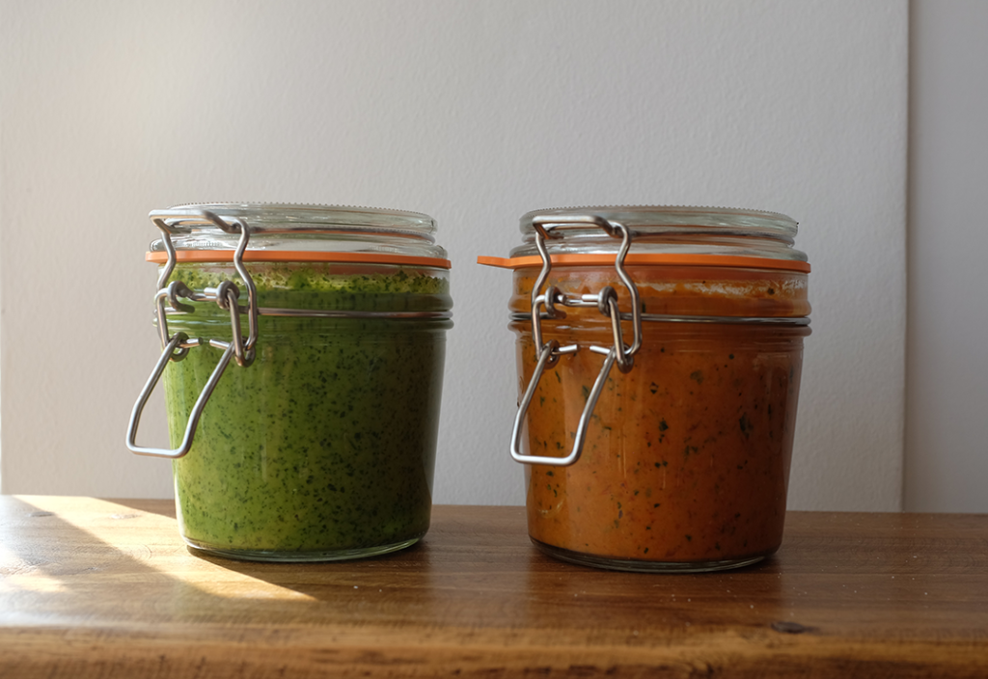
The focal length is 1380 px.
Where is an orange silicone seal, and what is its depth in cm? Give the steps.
Position in the image: (649, 258)
Edges: (478, 258), (807, 264)
Apparent size = sqrt((807 - 478)^2 + (264 - 258)^2) = 329 px
True size ≈ 9.9 cm
Depth = focal length * true size / apparent size = 1380 * 9.9 / 329 = 41.5 cm
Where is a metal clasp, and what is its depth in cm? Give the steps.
Position in the image: (181, 339)
Edges: (168, 456), (219, 217)
Apparent size = sqrt((219 - 168)^2 + (456 - 217)^2) = 244 px
True size ≈ 7.4 cm
Depth = focal length * true size / apparent size = 1380 * 7.4 / 244 = 41.9 cm
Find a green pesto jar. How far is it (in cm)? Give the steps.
Position in the image: (299, 376)
Edges: (293, 207), (309, 559)
Apparent size = sqrt((309 - 293)^2 + (559 - 207)^2) = 352 px
True size ≈ 11.0 cm
Depth = focal length * true size / apparent size = 1380 * 11.0 / 352 = 43.1 cm
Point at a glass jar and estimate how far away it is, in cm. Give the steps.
Position in the image: (658, 382)
Edges: (658, 207), (658, 568)
Apparent size = 568 - 207 = 361 px
True size ≈ 11.0 cm
Depth = focal length * true size / apparent size = 1380 * 11.0 / 361 = 42.0 cm
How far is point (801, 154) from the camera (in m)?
0.554
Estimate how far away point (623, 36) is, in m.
0.560
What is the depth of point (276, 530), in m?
0.432
